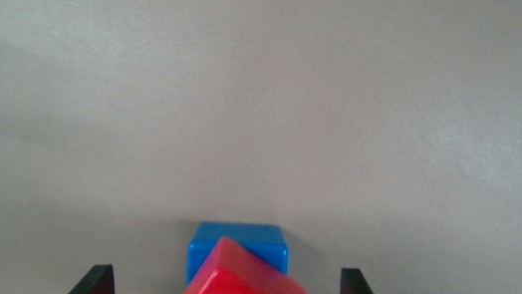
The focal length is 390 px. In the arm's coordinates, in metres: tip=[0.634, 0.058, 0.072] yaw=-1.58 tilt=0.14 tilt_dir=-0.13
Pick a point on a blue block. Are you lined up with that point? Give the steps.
Blue block: pixel (264, 240)
Spot straight below the gripper: (231, 277)
Error right in the image ≈ 0.016 m
Error up in the image ≈ 0.007 m
Image right, in the arm's axes = (cos(yaw), sin(yaw)) = (cos(-1.58), sin(-1.58)) = (-0.009, -1.000)
Image up, in the arm's axes = (-sin(yaw), cos(yaw)) = (1.000, -0.009)
Move = error right × image right + error up × image up = 0.016 × (-0.009, -1.000) + 0.007 × (1.000, -0.009) = (0.007, -0.016) m
Target = tip + move = (0.634, 0.058) + (0.007, -0.016) = (0.641, 0.042) m
Length of the move = √(0.007² + (-0.016)²) = 0.017 m
Lined up (within 0.02 m)? 0.017 < 0.02, so yes
